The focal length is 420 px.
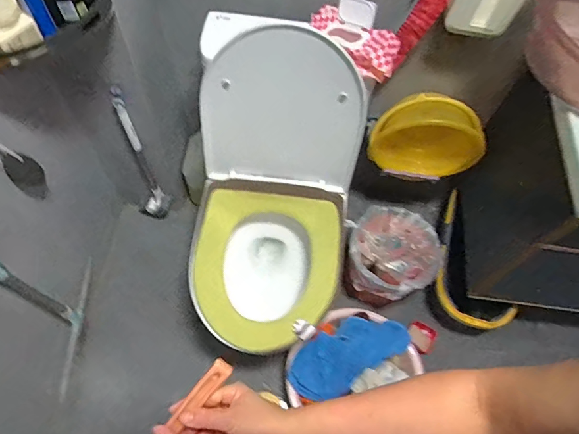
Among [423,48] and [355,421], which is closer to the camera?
[355,421]

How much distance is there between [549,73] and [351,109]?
38.3cm

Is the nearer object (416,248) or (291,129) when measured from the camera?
(291,129)

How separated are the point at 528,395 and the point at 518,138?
872 millimetres

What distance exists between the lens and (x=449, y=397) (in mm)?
406

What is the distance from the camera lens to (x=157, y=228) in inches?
54.67

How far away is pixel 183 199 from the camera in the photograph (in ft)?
4.62

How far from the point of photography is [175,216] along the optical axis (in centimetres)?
142.3

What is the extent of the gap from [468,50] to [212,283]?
82.2 centimetres

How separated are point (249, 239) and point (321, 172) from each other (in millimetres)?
298

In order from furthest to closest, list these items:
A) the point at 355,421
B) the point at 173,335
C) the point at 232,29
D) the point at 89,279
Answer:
the point at 173,335 > the point at 89,279 > the point at 232,29 > the point at 355,421

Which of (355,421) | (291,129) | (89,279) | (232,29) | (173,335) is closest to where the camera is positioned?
(355,421)

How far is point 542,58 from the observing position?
30.79 inches

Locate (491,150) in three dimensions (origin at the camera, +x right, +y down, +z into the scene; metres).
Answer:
(0.559, -0.183, 1.167)

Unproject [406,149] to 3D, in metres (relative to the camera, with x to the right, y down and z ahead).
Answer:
(0.357, -0.205, 1.279)

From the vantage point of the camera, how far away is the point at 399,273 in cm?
116.5

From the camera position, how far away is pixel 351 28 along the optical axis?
33.67 inches

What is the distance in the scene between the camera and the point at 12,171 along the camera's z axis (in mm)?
858

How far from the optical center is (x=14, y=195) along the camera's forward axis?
874 mm

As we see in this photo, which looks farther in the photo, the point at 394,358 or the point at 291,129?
the point at 394,358

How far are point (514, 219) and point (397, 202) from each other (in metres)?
0.60

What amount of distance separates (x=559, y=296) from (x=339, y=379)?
2.282 feet

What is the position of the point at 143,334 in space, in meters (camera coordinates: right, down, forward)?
(-0.452, 0.363, 1.297)
